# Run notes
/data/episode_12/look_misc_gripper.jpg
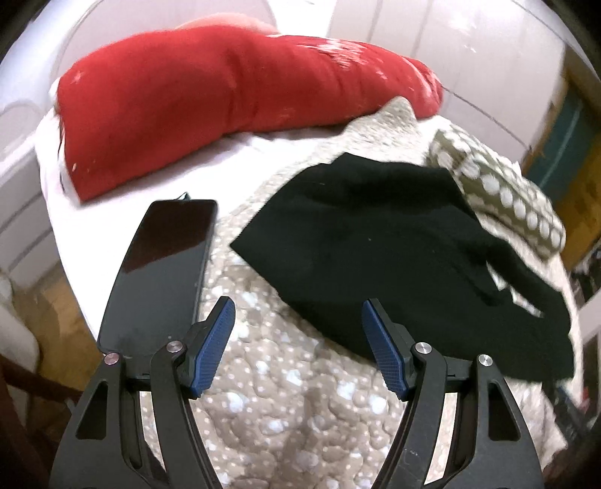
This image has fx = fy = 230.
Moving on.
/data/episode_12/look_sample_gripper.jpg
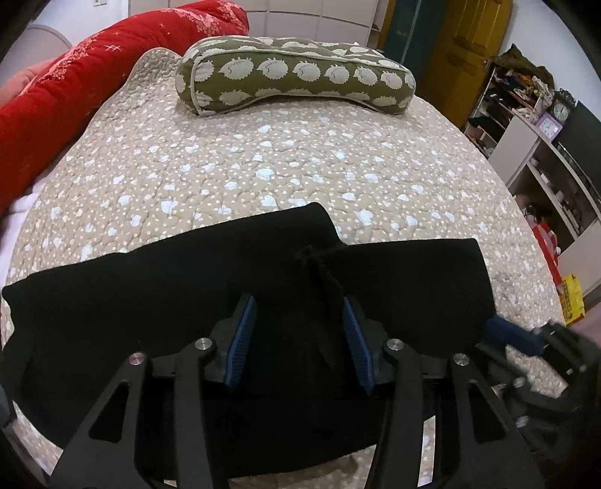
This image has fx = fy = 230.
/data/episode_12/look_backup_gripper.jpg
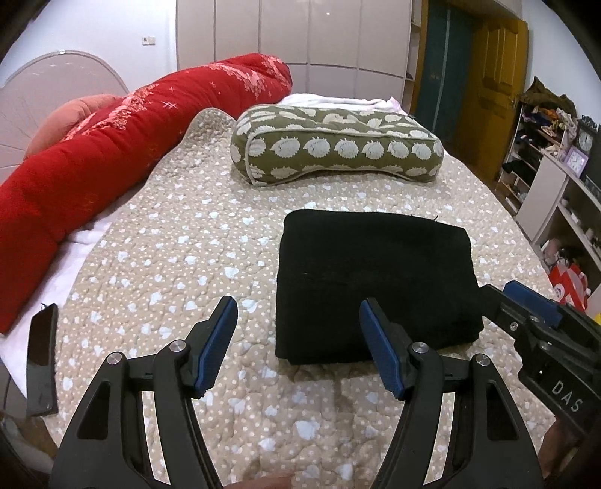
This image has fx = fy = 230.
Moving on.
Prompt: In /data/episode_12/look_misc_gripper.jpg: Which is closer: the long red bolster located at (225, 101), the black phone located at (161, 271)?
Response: the black phone

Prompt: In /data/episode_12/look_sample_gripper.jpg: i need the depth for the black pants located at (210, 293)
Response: approx. 12.6 cm

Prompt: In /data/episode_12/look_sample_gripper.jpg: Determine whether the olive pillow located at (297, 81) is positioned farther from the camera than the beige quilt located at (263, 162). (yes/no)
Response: yes

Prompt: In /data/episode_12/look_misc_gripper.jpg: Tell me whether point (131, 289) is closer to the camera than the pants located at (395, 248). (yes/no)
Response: yes

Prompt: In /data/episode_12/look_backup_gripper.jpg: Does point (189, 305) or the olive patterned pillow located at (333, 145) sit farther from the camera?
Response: the olive patterned pillow located at (333, 145)

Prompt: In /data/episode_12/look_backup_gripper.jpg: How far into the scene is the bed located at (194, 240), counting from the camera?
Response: approx. 28.6 cm

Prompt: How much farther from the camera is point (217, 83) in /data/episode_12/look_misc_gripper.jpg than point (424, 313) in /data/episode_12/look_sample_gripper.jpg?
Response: 6.7 cm

